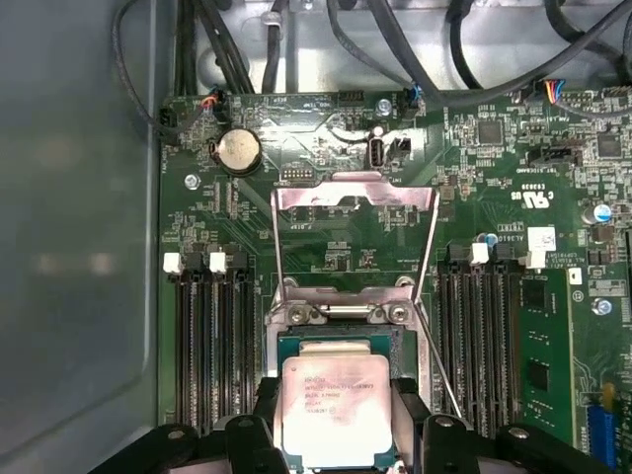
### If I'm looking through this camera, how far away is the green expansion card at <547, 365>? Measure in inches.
About 6.3in.

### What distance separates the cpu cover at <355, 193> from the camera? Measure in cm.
I'd estimate 14.0cm.

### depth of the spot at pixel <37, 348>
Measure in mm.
Estimated at 111mm.

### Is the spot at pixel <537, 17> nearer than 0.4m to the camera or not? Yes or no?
Yes.

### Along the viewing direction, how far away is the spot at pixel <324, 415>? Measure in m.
Roughly 0.154m.

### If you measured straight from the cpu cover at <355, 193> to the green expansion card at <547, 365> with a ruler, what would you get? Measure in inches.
Around 4.2in, point to point.

